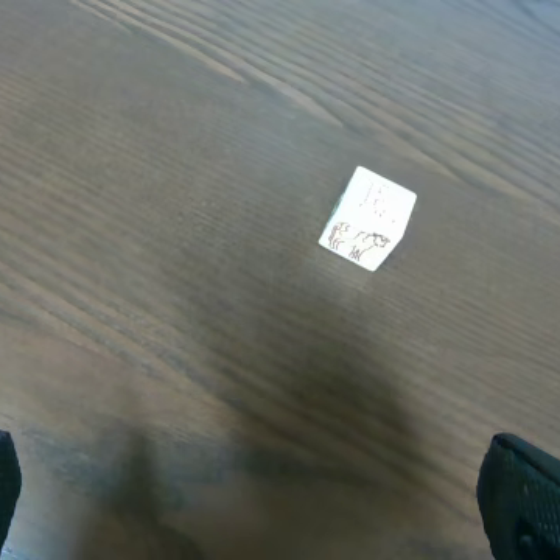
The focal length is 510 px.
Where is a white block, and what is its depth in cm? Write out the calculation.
Location: (367, 224)
Edge pixels: (350, 258), (389, 180)
Apparent span = sqrt((389 - 350)**2 + (258 - 180)**2) = 87 px
Real span ~ 3.9 cm
Depth = focal length * real span / apparent span = 510 * 3.9 / 87 = 22.9 cm
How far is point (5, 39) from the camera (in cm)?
26.4
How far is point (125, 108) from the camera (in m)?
0.258
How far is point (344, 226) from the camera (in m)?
0.222
